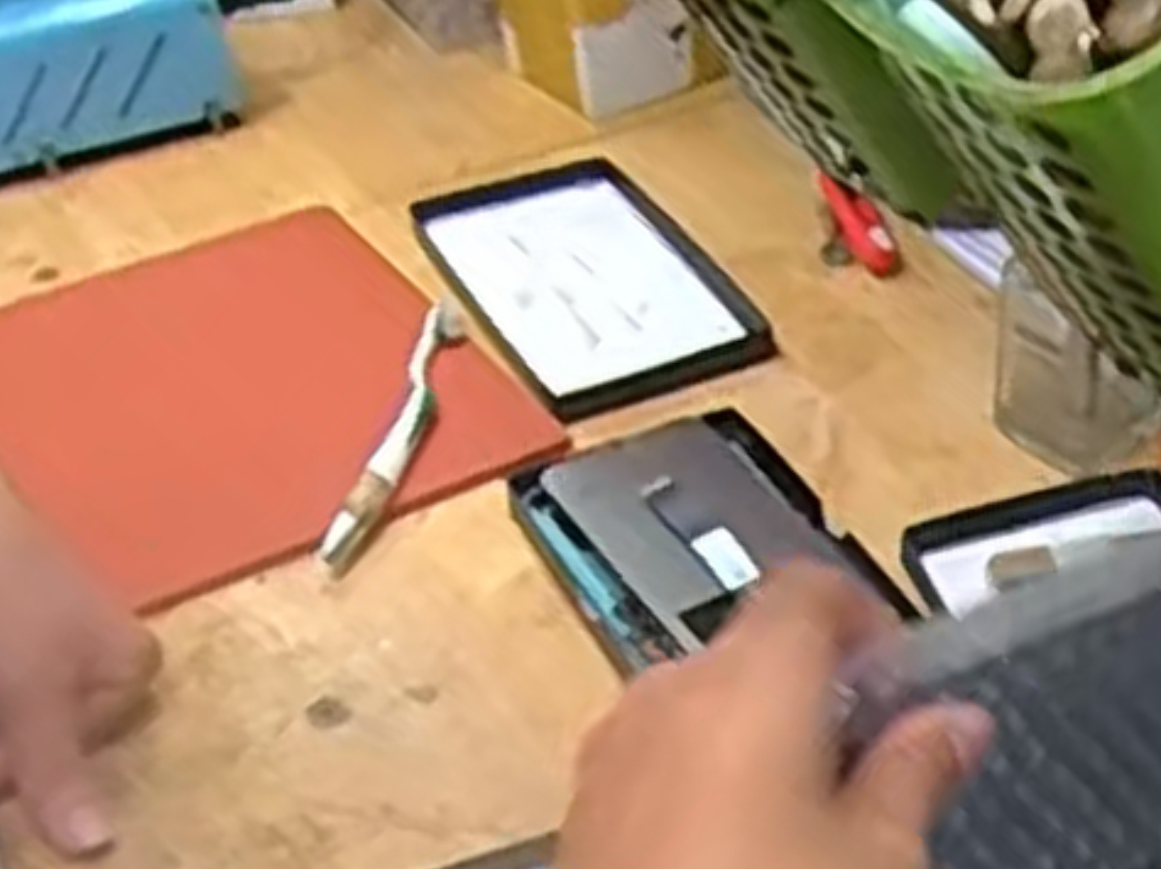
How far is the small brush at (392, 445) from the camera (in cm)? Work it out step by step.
Opposite edges: (457, 304), (331, 575)
Real size across the line of sight ≈ 12.3 cm
Size in pixels = sqrt((457 - 331)^2 + (575 - 304)^2) = 299 px
Focal length ≈ 1890 px
Depth = focal length * real size / size in pixels = 1890 * 12.3 / 299 = 77.7 cm
